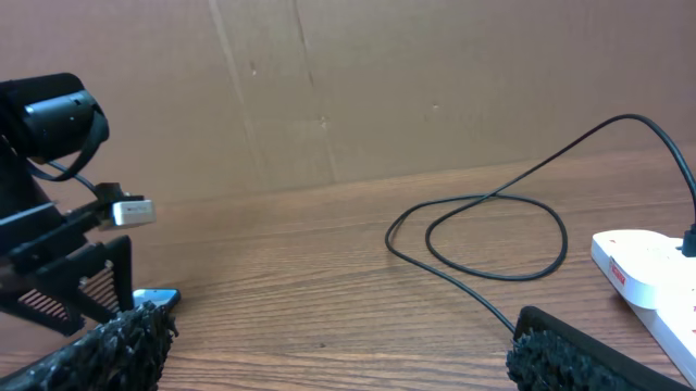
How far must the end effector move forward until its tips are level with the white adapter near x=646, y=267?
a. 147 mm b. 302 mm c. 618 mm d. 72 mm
a
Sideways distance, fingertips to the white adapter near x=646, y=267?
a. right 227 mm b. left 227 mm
a
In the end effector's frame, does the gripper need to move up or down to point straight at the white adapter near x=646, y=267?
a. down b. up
a
